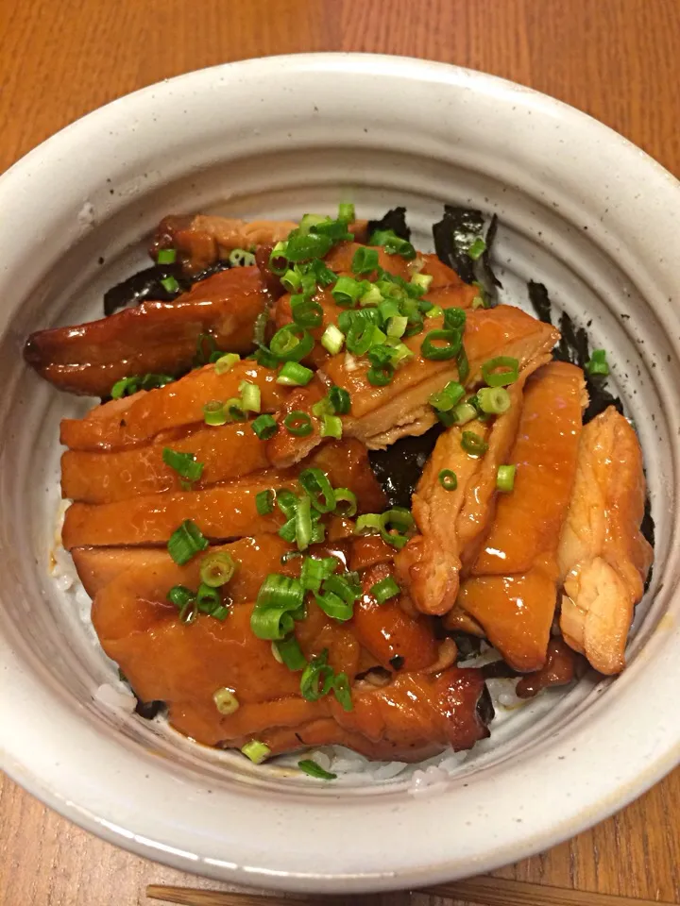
[request] Measure the width of the glazed chicken piece at pixel (268, 680) from the image. Report lengths in millimeters. Don't use digits.
[reply] Thirty-nine millimetres
[request] Which is at less depth: the nori seaweed sheet at pixel (154, 285) or the glazed chicken piece at pixel (268, 680)?
[reply] The glazed chicken piece
[request] Check the length of the glazed chicken piece at pixel (268, 680). Report lengths in millimeters. Don't use digits.
[reply] Eighty-two millimetres
[request] Using depth, how far is the nori seaweed sheet at pixel (154, 285) from the glazed chicken piece at pixel (268, 680) (millimeters)? Don't use digits.
[reply] One hundred one millimetres
